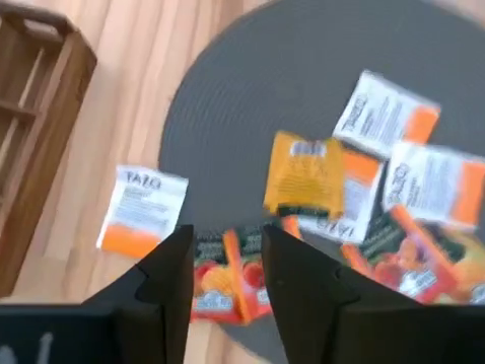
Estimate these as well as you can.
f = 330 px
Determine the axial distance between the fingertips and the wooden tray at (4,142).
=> The wooden tray: 20.8 centimetres.
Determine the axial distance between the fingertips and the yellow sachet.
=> The yellow sachet: 17.1 centimetres.
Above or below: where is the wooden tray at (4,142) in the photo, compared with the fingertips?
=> In the photo, the wooden tray at (4,142) is above the fingertips.
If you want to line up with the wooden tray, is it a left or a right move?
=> The answer is left.
